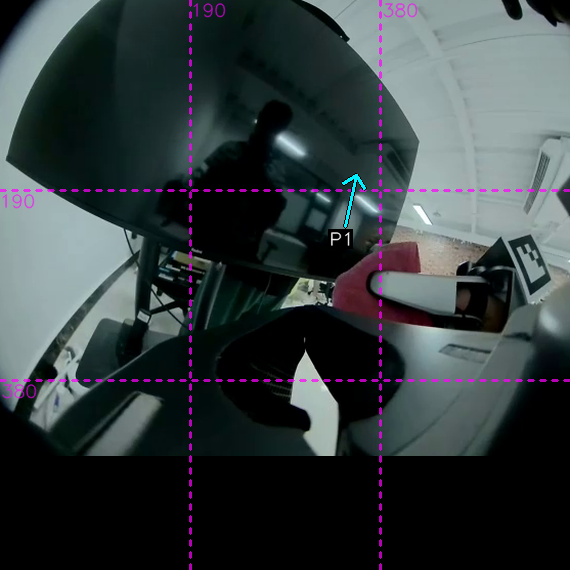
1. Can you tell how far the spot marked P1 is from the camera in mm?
394 millimetres.
